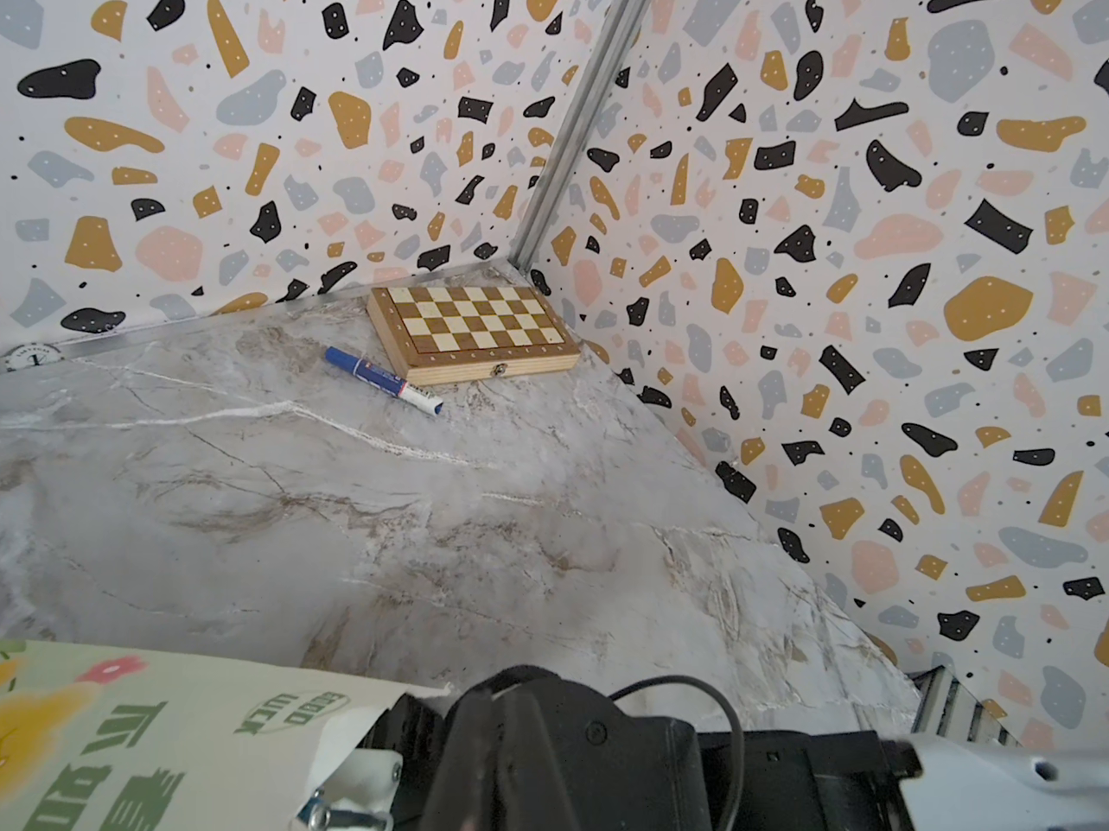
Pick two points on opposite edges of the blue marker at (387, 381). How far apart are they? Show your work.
Real size: about 13.1 cm
Opposite edges: (326, 350), (441, 409)
Size in pixels = sqrt((441 - 326)^2 + (409 - 350)^2) = 129 px
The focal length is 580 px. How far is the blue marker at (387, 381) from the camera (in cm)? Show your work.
Distance = focal length * real size / size in pixels = 580 * 13.1 / 129 = 58.9 cm
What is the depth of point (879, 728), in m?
0.576
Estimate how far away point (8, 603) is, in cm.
37.0
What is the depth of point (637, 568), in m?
0.584
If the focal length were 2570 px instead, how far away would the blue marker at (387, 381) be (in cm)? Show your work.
Distance = focal length * real size / size in pixels = 2570 * 13.1 / 129 = 261.0 cm
